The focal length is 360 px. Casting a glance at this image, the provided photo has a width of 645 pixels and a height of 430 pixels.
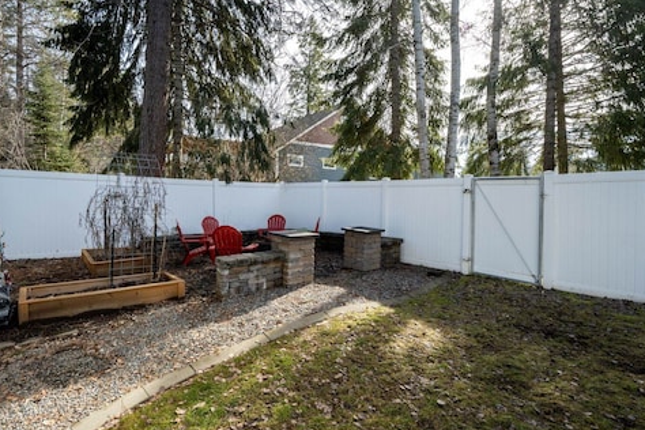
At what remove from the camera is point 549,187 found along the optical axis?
534cm

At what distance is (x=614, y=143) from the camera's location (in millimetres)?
7467

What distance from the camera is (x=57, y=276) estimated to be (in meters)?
5.37

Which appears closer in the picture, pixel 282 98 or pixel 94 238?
pixel 94 238

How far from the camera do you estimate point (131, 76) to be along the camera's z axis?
365 inches

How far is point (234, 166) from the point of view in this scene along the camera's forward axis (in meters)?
11.1

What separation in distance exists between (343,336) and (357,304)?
1094 mm

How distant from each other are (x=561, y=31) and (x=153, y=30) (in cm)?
894

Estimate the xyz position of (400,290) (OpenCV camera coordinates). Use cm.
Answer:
(114, 111, 541)

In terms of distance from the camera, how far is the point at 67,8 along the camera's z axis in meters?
8.45

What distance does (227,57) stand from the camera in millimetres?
9920

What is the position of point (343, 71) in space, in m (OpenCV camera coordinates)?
(0.61, -4.32, 10.85)

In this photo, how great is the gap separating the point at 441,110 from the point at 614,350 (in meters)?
8.29

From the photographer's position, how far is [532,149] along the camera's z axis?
9358 mm

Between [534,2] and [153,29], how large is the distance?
839 centimetres

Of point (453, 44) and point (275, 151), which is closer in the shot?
point (453, 44)

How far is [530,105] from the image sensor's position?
9.10 meters

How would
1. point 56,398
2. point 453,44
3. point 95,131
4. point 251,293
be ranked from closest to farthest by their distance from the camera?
point 56,398 < point 251,293 < point 453,44 < point 95,131

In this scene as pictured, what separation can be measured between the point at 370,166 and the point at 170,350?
8.05 metres

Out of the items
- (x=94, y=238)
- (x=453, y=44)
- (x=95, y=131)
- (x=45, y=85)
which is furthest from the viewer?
(x=45, y=85)

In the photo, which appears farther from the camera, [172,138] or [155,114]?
[172,138]

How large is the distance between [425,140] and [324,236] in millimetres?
3153

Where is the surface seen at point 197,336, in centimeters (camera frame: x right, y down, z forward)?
(-122, 119, 348)
